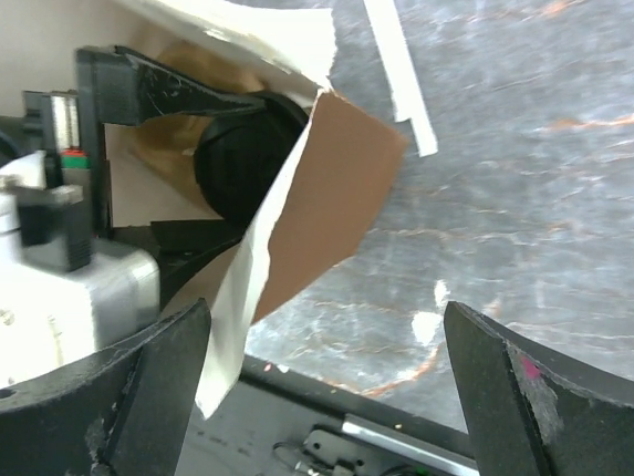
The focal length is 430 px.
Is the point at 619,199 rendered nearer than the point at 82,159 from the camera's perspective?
No

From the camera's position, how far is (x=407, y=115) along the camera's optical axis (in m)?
0.381

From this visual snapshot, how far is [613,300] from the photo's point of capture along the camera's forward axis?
13.52 inches

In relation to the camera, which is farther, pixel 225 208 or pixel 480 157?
pixel 480 157

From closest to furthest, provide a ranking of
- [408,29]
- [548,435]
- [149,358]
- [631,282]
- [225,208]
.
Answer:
[548,435] → [149,358] → [225,208] → [631,282] → [408,29]

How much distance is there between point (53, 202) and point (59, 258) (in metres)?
0.013

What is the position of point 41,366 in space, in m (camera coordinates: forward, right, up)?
(0.108, -0.068, -0.032)

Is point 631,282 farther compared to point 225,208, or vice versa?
point 631,282

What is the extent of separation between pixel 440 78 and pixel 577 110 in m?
0.116

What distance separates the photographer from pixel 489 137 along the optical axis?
36.8 centimetres

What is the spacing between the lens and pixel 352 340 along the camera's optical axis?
15.07 inches

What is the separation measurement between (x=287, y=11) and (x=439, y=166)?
20.4 centimetres

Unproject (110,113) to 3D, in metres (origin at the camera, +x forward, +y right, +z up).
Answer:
(0.141, -0.066, 0.040)

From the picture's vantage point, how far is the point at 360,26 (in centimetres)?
39.4

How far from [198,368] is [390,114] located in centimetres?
30.6

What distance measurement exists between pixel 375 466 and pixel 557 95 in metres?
0.353

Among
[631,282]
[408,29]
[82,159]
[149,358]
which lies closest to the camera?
[149,358]

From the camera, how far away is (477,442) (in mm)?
113

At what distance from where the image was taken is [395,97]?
1.259 feet

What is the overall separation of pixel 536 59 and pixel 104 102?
0.356 meters

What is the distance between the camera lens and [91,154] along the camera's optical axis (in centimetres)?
14.4

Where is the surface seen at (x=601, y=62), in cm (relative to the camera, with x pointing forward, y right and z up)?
(35.3, 23.6, 14.6)

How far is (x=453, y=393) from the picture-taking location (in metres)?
0.364
